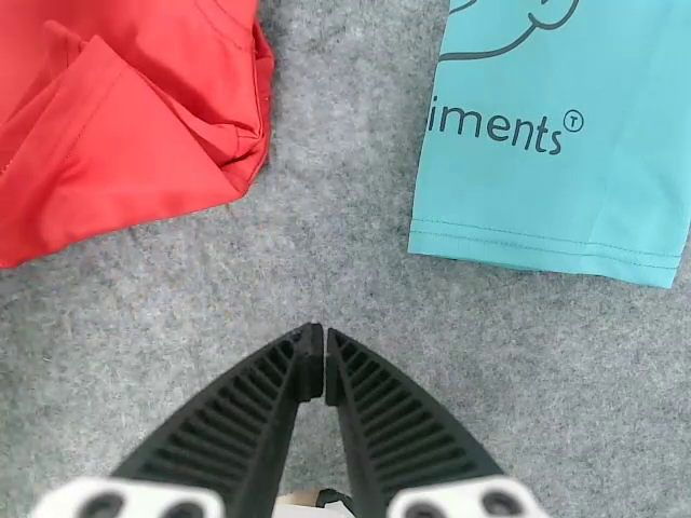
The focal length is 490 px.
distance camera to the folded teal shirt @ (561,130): 246 millimeters
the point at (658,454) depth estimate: 286 millimeters
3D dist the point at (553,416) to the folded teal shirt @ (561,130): 159 millimeters
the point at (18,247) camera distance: 243 millimeters
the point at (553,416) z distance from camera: 281 millimeters
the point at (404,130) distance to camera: 264 millimeters
